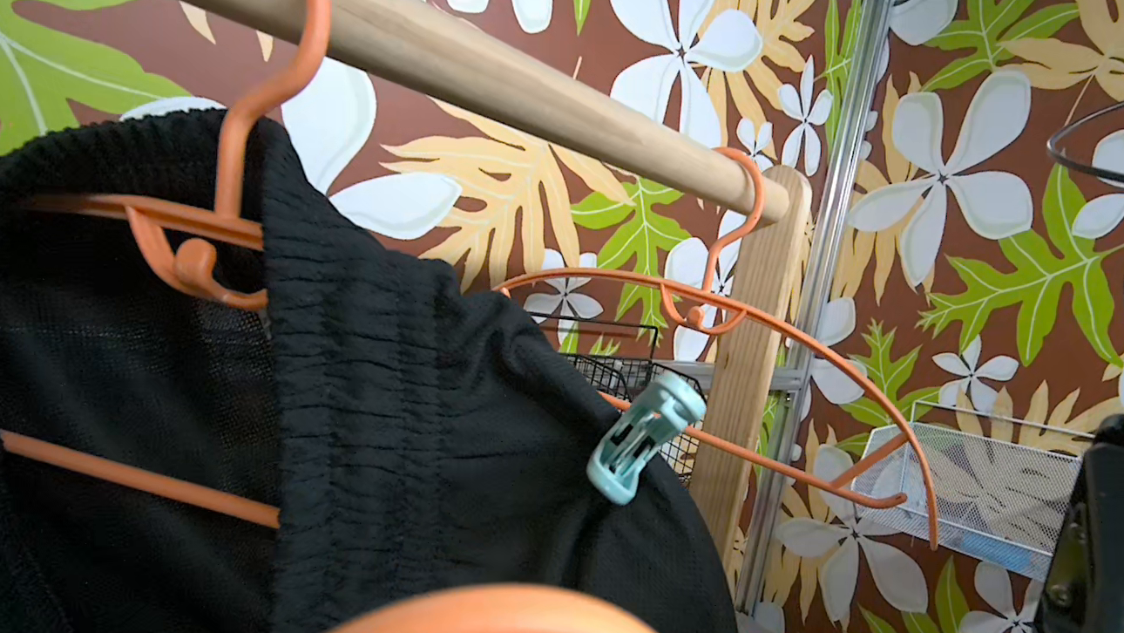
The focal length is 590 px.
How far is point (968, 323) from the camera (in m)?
0.795
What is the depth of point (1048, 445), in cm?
72.5
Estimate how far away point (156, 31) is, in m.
0.367
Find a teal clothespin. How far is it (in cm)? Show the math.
Pixel: (665, 409)
Opposite edges: (598, 490), (689, 384)
Span in pixels = √((689 − 598)² + (490 − 384)²) = 140 px
Physical span ≈ 3.3 cm
Distance = focal length × physical span ÷ span in pixels = 590 × 3.3 ÷ 140 = 13.9 cm
